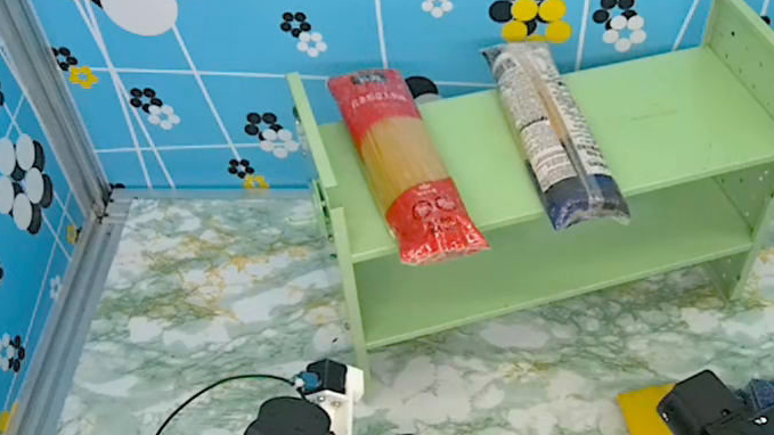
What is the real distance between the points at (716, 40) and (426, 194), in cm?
44.2
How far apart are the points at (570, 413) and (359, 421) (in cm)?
25.1
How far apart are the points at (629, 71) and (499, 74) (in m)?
0.163
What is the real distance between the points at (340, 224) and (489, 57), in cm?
32.2
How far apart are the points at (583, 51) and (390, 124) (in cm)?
35.7
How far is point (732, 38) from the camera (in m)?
0.955
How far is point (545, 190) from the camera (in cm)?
82.7
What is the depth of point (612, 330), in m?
1.079
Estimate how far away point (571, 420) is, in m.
0.995
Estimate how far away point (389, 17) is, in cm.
105.3
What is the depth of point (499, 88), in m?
0.925
